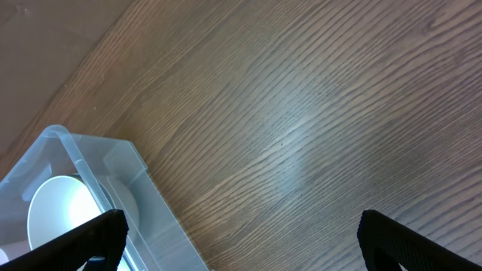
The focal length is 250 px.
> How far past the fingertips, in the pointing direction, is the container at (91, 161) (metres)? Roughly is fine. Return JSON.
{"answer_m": 0.21}
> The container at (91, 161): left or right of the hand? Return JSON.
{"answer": "left"}
